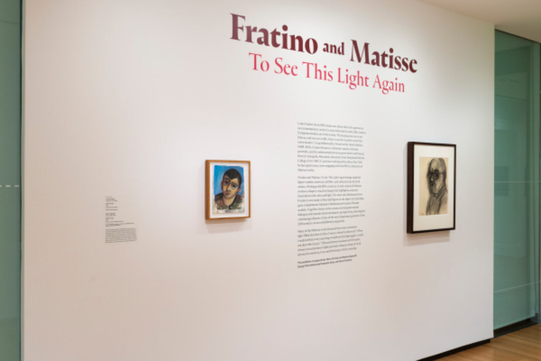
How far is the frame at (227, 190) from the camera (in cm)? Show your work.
Opposite edges: (227, 160), (227, 218)
Physical size ~ 36.2 cm
Size in the image = 218 - 160 = 58 px
Focal length ~ 530 px
Distance from the camera = focal length * physical size / size in the image = 530 * 36.2 / 58 = 330.8 cm
